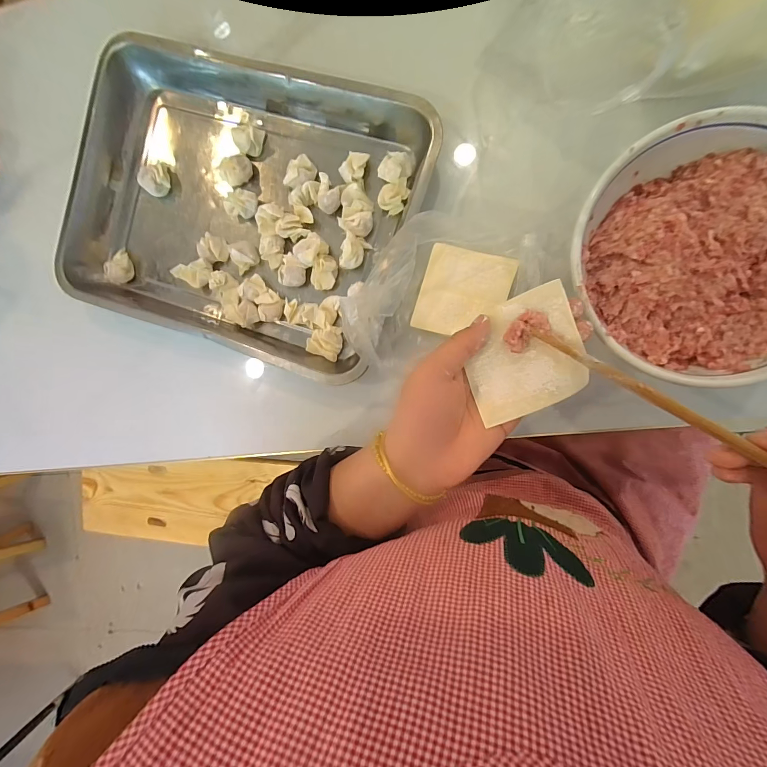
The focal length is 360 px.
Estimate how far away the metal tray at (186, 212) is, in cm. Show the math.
Endpoints: (88, 100), (418, 210)
Real span ≈ 38.3 cm
Span in pixels = √((418 − 88)² + (210 − 100)²) = 348 px
Distance = focal length × real span ÷ span in pixels = 360 × 38.3 ÷ 348 = 39.6 cm
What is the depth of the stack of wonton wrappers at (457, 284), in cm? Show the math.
Endpoints: (473, 250), (450, 335)
Real span ≈ 8.0 cm
Span in pixels = √((473 − 450)² + (335 − 250)²) = 88 px
Distance = focal length × real span ÷ span in pixels = 360 × 8.0 ÷ 88 = 32.7 cm
